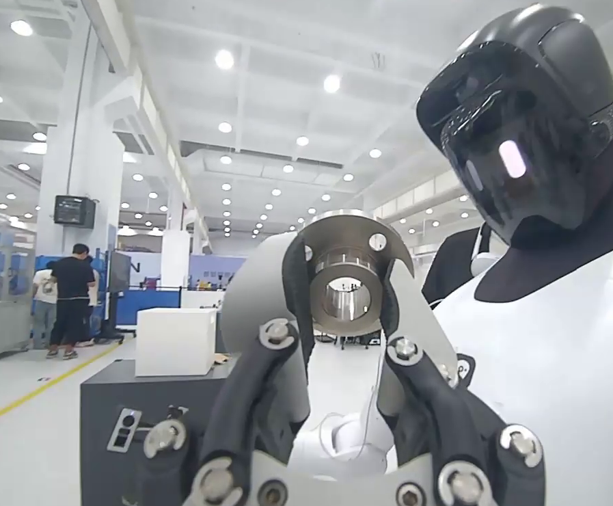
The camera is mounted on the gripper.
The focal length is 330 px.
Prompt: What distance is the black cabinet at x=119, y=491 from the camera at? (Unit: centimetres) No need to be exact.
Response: 110 centimetres

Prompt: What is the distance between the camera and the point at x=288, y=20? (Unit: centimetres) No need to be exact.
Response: 432 centimetres

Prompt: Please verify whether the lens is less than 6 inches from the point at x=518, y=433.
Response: yes

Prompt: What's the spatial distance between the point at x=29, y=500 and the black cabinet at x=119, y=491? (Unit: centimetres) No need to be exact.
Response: 131 centimetres

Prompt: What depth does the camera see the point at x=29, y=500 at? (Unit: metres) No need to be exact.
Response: 1.79 metres

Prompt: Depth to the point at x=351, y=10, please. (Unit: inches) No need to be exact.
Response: 161 inches

